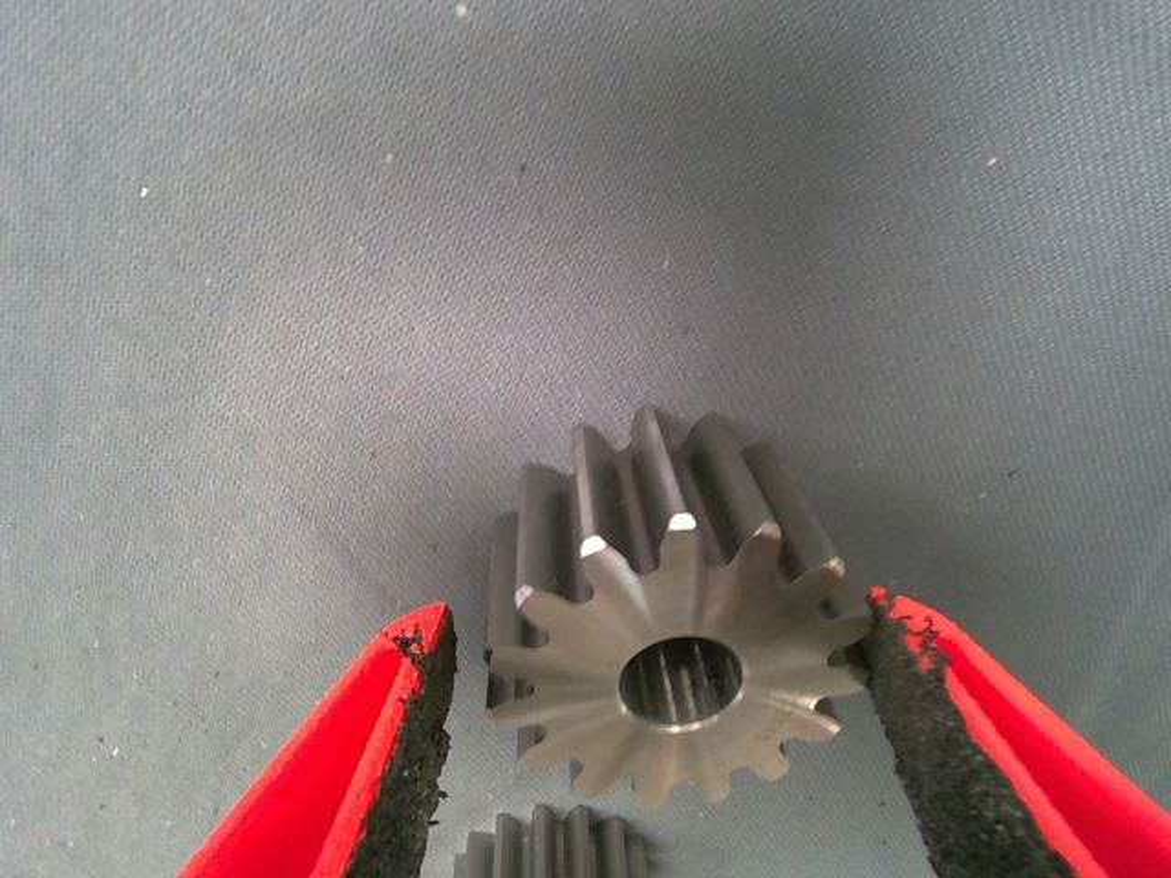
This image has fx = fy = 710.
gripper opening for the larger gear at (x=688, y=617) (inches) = 1.8
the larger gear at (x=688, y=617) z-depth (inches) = 3.2
